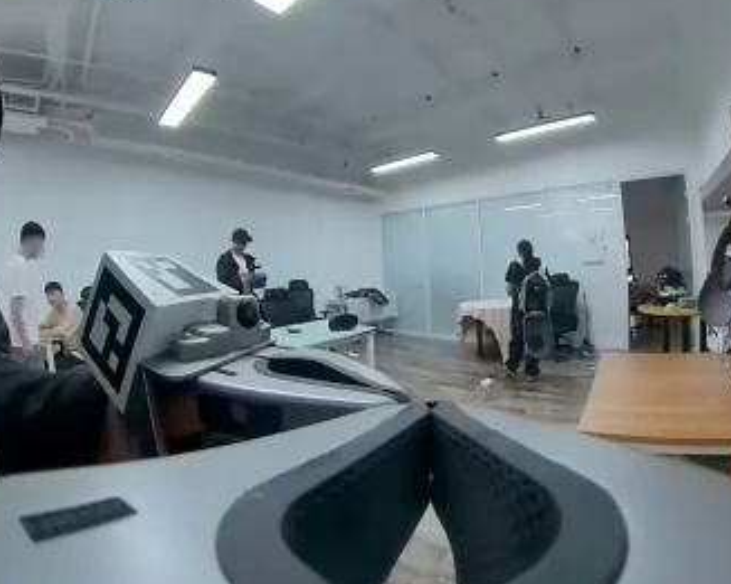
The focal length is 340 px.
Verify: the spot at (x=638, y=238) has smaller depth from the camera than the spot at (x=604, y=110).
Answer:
nope
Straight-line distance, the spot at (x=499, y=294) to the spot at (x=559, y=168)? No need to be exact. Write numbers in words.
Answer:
two hundred ten centimetres
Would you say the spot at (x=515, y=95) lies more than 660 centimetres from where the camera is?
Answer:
nope
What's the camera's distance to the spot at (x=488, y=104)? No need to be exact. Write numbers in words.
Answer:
four hundred fourteen centimetres
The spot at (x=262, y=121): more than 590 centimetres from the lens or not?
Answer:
nope
